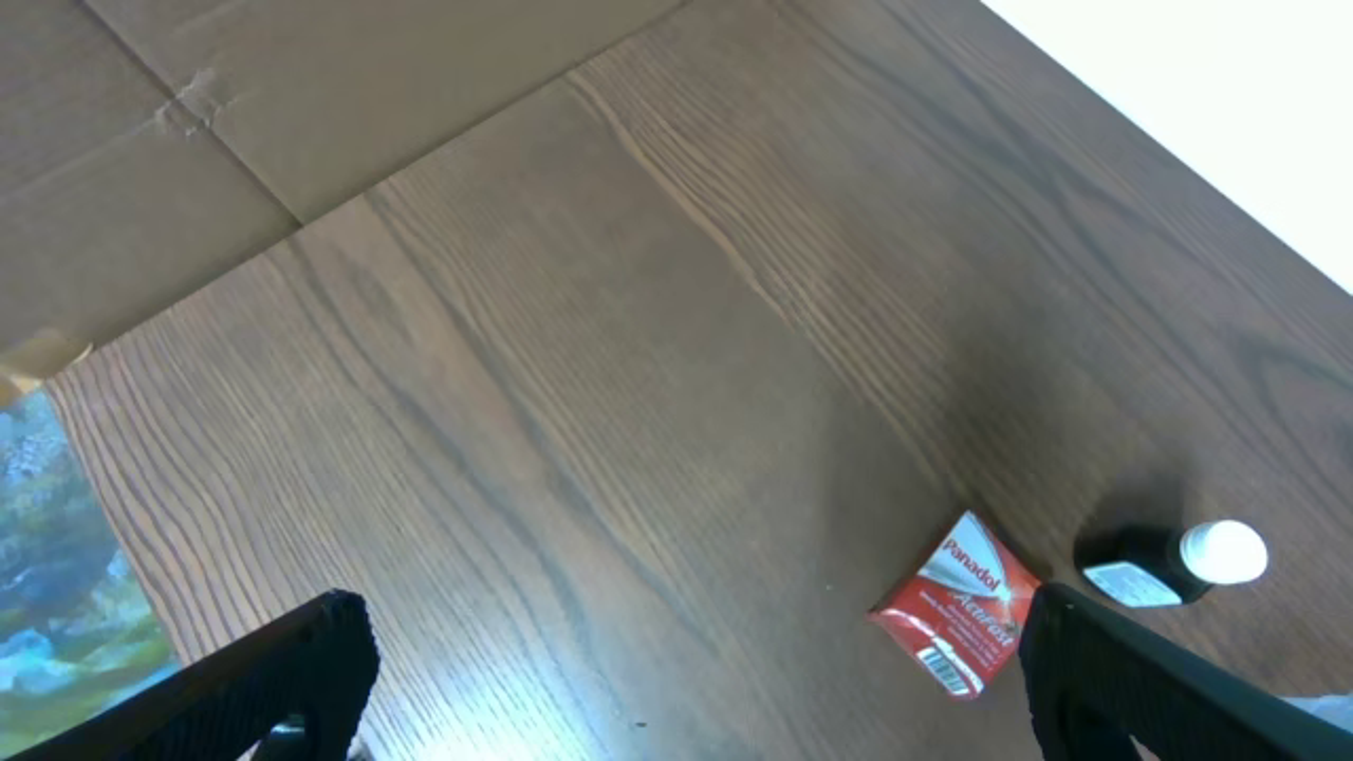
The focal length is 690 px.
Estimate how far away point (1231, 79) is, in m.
0.493
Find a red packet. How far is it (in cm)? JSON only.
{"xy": [956, 614], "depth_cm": 39.7}
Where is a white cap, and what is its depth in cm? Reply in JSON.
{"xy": [1222, 550], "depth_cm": 33.8}
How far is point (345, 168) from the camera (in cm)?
55.1
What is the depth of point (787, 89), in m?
0.581
